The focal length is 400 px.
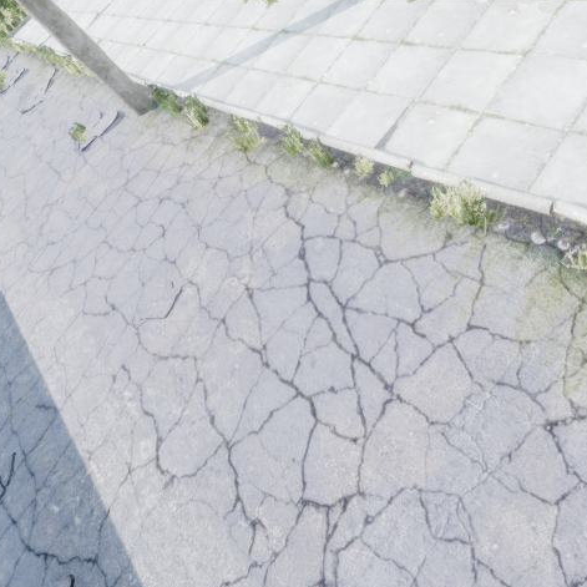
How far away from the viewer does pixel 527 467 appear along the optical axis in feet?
10.2

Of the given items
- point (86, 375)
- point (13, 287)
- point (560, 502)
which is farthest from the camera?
point (13, 287)

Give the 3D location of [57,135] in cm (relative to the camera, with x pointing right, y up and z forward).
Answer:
(-625, 428, 1110)

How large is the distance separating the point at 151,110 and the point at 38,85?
7826 mm

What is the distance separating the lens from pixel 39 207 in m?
9.69

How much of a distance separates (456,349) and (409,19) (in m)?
5.46

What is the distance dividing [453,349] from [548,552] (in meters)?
1.67

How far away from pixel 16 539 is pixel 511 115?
8171 millimetres

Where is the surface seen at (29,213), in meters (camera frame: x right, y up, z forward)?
(-6.10, 1.89, 9.80)

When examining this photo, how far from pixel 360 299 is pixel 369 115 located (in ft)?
9.38

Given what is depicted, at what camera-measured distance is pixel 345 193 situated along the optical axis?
5.25 metres

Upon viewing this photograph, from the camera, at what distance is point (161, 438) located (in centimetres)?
512

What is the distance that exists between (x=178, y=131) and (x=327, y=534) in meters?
7.45

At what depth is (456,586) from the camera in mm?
3079

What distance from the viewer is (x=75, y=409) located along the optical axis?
20.1 feet

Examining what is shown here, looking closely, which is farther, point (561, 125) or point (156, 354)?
point (156, 354)

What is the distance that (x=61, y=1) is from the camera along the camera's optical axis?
1769 centimetres

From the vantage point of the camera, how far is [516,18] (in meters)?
5.01

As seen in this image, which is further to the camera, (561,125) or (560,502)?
(561,125)

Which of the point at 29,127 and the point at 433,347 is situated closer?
the point at 433,347

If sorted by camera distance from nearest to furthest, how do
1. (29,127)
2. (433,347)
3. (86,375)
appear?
(433,347)
(86,375)
(29,127)

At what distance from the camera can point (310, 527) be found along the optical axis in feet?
12.5

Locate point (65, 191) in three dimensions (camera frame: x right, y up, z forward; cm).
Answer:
(-509, 233, 939)
